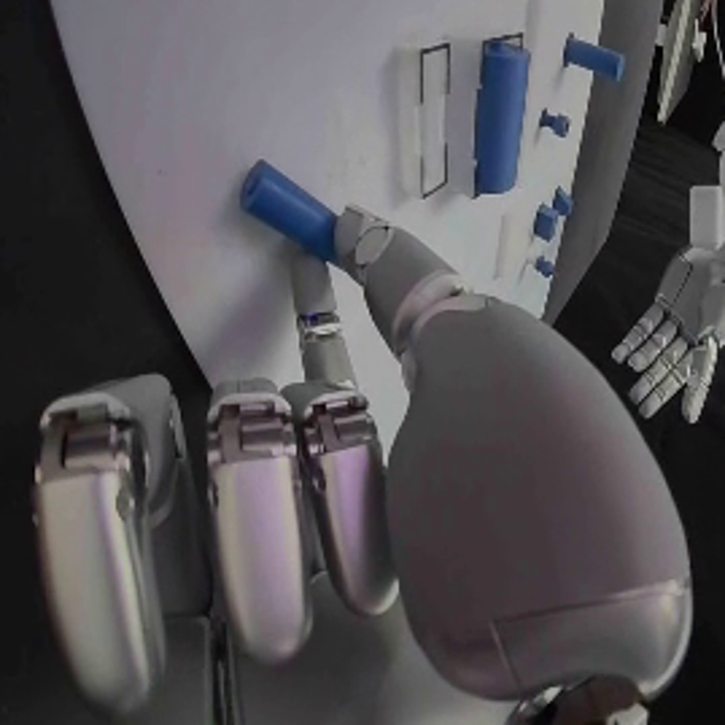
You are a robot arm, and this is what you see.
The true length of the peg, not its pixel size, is 1.5 in.
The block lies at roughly 6.3 in from the camera.
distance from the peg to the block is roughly 4.3 in
